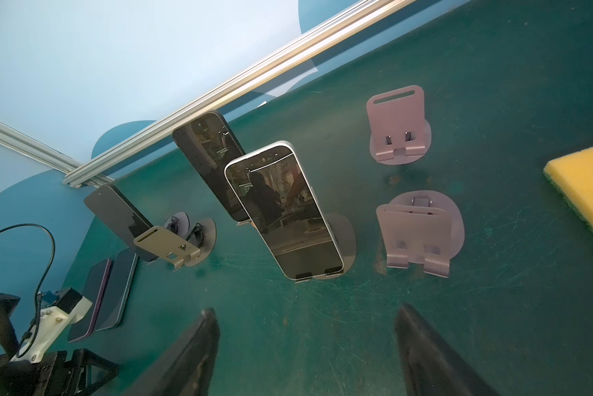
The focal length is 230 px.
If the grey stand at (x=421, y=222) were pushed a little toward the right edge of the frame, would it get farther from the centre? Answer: Yes.
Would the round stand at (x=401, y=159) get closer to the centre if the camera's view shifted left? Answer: No.
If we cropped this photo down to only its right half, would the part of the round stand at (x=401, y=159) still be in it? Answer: Yes.
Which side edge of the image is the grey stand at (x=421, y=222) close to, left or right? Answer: Right.
